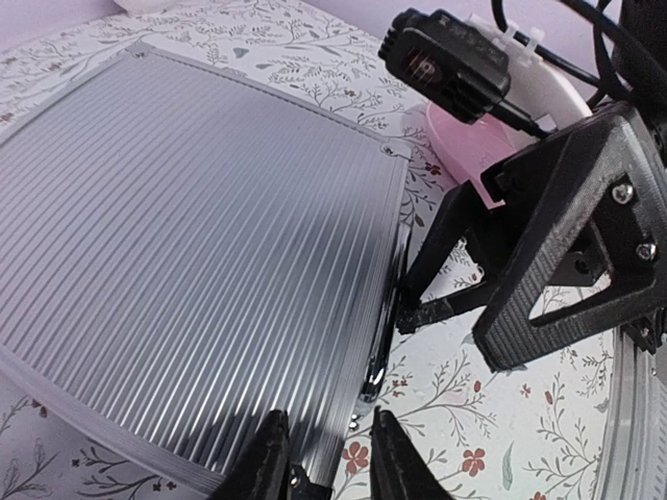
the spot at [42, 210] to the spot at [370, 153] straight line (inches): 6.6
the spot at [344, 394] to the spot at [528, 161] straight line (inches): 4.7
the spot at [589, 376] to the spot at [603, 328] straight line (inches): 8.6
